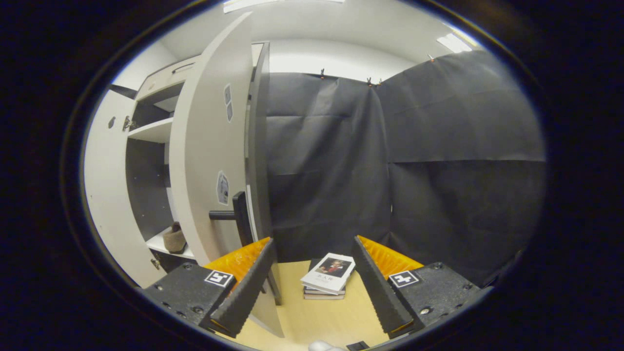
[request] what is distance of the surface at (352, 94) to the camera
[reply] Close to 37.3 inches.
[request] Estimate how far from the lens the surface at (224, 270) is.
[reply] It's about 3.0 inches away.
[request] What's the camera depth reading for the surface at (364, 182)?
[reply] I'd say 38.2 inches.
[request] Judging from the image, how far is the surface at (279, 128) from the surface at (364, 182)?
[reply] Estimated: 25.5 inches.
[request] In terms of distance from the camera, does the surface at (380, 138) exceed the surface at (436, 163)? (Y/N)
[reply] Y.
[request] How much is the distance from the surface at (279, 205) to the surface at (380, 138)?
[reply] Estimated: 31.9 inches.
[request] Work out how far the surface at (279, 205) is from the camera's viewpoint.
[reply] Close to 34.3 inches.
